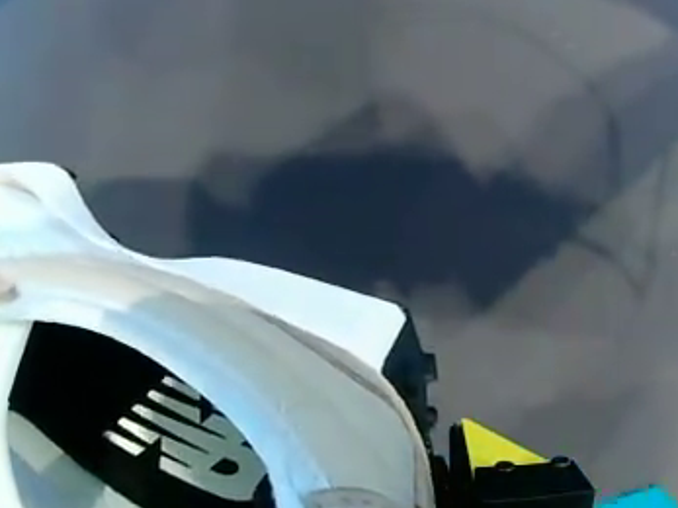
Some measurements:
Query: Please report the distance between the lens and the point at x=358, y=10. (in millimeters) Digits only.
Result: 301
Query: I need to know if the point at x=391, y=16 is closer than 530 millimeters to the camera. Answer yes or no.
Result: yes
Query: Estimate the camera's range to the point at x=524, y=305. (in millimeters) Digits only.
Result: 321
